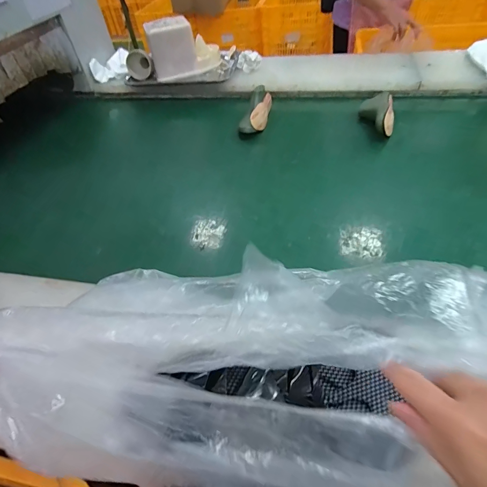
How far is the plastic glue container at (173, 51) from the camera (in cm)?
108.9
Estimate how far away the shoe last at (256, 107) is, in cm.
96.5
